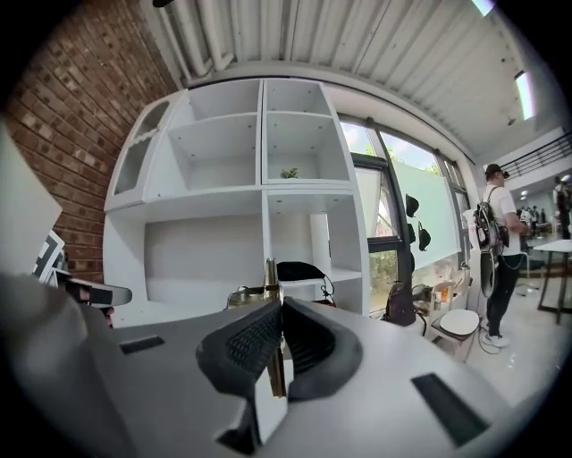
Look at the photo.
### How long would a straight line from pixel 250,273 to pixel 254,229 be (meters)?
About 0.216 m

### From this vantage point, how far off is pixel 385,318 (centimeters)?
About 86.9 cm

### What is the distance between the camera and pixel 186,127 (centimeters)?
About 37.3 cm

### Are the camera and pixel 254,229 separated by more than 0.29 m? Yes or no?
Yes

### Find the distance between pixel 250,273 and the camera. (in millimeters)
About 634 mm

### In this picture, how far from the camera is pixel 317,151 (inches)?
About 23.8 in

